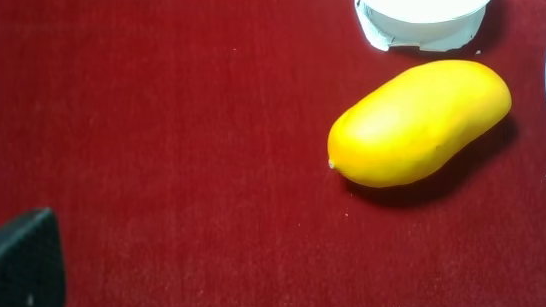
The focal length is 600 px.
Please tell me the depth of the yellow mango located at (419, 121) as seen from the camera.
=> 34.2 centimetres
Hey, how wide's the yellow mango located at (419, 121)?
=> 5.8 centimetres
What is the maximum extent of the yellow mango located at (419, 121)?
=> 11.4 centimetres
